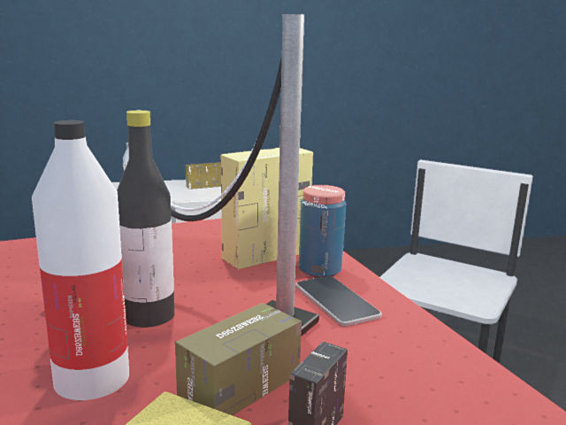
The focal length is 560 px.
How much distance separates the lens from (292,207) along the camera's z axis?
2.496ft

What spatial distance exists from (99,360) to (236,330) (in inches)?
6.21

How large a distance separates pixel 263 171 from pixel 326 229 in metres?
0.152

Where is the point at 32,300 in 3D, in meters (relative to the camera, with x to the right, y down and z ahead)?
(-0.390, 0.137, 0.874)

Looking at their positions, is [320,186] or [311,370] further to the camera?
[320,186]

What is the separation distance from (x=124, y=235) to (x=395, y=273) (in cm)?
151.8

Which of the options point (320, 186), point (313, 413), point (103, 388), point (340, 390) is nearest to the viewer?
point (313, 413)

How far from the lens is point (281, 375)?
2.212 feet

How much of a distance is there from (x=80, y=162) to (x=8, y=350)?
0.317 m

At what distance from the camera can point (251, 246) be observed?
3.316 ft

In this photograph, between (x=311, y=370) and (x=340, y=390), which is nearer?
(x=311, y=370)

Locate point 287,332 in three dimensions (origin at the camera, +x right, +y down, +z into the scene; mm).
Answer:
(6, 142, 664)

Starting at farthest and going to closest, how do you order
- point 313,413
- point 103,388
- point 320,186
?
point 320,186, point 103,388, point 313,413

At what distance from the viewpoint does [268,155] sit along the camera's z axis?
99.8cm

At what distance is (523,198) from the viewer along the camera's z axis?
203.1 centimetres

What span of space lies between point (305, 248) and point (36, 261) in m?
0.489

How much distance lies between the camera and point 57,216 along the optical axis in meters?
0.576

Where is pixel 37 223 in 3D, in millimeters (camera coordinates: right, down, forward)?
(-259, 12, 592)

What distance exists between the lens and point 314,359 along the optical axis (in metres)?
0.578

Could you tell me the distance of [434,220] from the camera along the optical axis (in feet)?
7.349

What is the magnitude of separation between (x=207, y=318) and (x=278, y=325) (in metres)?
0.200

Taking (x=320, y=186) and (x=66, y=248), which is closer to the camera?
(x=66, y=248)

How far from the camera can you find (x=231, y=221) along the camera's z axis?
39.43 inches
